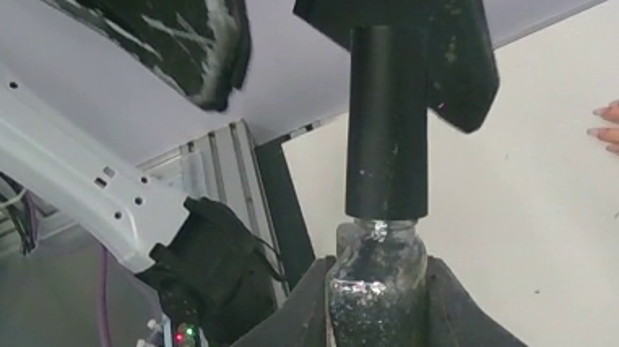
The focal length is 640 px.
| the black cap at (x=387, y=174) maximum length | 34 millimetres |
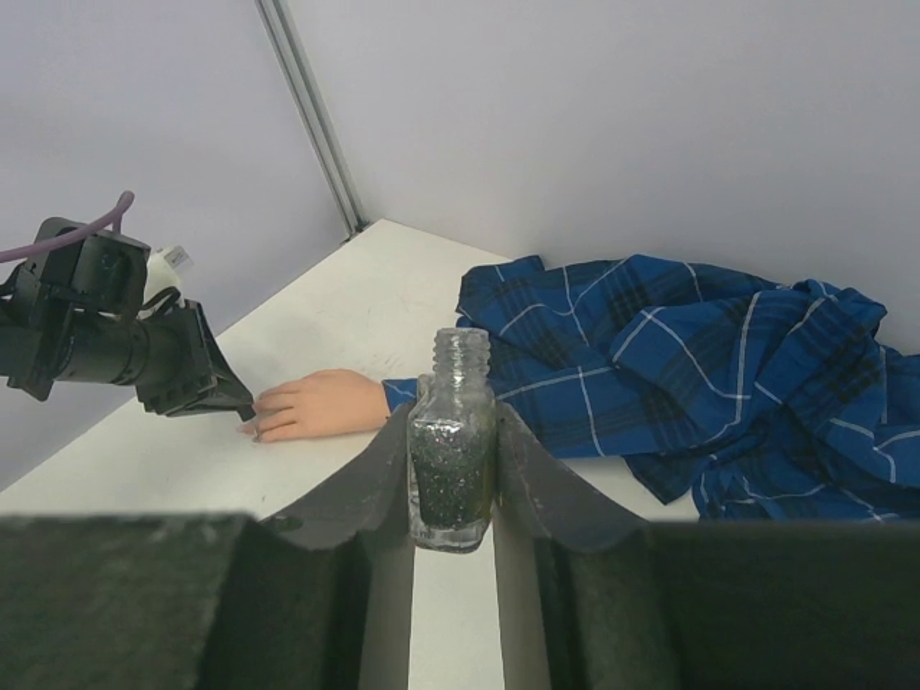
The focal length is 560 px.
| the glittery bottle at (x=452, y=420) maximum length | 46 millimetres |
